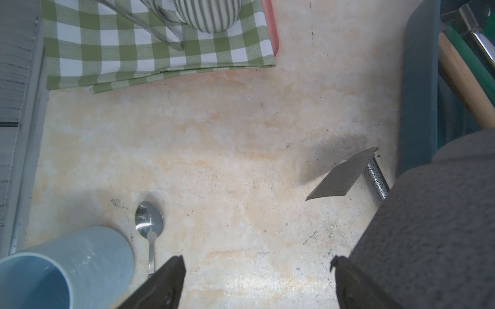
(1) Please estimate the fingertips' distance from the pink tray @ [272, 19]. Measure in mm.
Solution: 328 mm away.
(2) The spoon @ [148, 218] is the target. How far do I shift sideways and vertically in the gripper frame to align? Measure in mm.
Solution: The alignment correction needed for the spoon @ [148, 218] in the gripper's own frame is 138 mm left and 77 mm down.
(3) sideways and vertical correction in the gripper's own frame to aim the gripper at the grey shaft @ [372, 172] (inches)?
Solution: To line the gripper up with the grey shaft @ [372, 172] in its own frame, it should move 6.8 in right and 1.4 in down.
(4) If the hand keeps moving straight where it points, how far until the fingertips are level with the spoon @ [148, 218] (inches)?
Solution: Approximately 4.4 in.
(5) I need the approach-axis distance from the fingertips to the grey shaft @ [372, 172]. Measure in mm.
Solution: The grey shaft @ [372, 172]: 155 mm.
